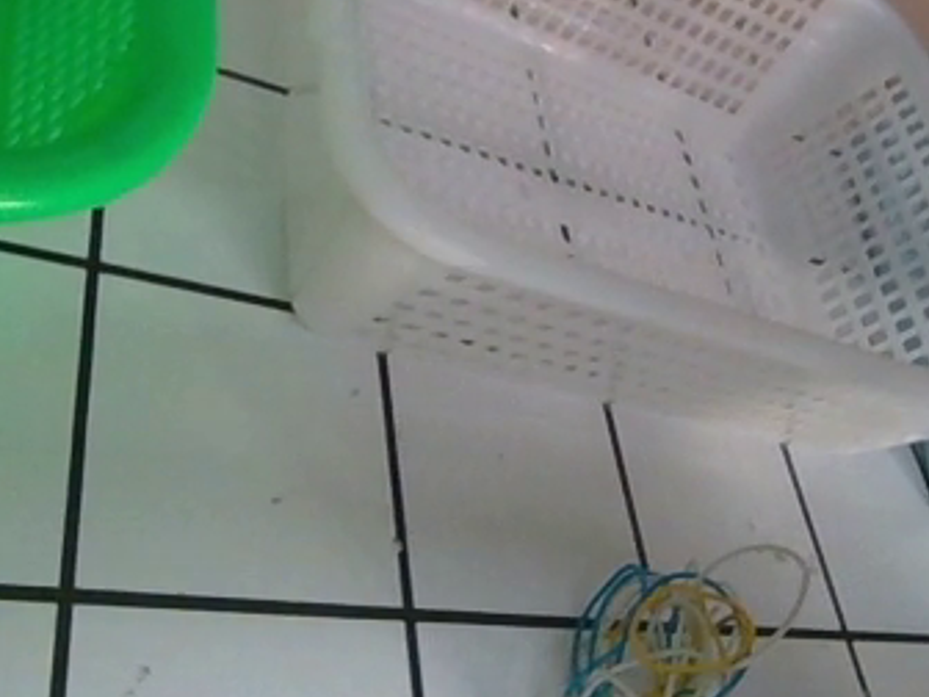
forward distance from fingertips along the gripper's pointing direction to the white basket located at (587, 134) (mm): 415
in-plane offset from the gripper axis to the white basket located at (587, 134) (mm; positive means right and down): 39, 135
